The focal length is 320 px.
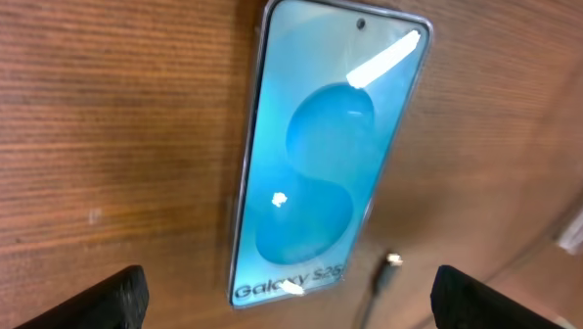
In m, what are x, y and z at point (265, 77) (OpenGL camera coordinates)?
(-0.009, 0.029, -0.106)

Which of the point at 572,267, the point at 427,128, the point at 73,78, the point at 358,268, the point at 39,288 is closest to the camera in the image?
the point at 73,78

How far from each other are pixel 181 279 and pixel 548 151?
28.0 cm

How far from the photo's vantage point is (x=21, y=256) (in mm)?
109

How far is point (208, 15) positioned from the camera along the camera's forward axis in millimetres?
97

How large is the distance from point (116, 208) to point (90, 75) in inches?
1.90

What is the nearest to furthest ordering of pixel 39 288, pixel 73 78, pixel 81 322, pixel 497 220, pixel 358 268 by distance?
1. pixel 81 322
2. pixel 73 78
3. pixel 39 288
4. pixel 358 268
5. pixel 497 220

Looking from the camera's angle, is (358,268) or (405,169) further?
(358,268)

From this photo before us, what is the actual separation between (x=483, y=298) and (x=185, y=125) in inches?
3.96

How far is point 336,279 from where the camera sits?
0.613ft

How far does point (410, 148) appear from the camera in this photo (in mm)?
171

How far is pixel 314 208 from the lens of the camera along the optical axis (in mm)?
147

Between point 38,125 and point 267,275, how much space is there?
11.3cm

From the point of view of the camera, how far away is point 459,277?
8.3cm

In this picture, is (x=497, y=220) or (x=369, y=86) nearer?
(x=369, y=86)

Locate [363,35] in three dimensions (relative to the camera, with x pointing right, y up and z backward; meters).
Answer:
(0.026, 0.046, -0.114)

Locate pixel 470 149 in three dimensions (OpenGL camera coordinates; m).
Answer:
(0.113, 0.009, -0.197)

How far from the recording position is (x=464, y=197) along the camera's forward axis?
0.224m

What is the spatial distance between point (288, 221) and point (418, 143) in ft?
0.276

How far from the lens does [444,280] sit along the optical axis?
8.9 centimetres

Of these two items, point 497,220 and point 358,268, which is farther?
point 497,220

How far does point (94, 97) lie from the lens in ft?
0.310

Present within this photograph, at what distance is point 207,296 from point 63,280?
0.064 m
